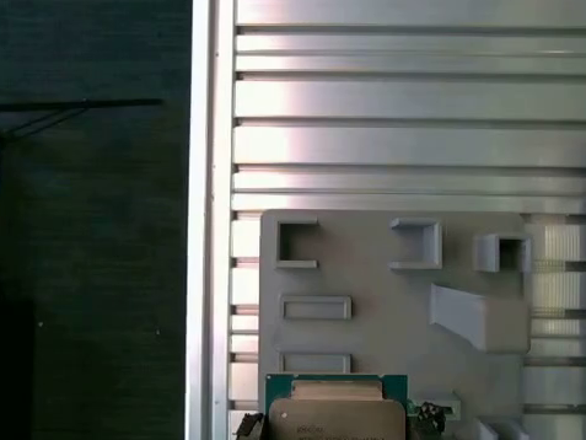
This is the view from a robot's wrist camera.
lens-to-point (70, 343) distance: 49.2 inches
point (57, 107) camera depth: 44.5 inches
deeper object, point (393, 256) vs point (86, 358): Point (86, 358)
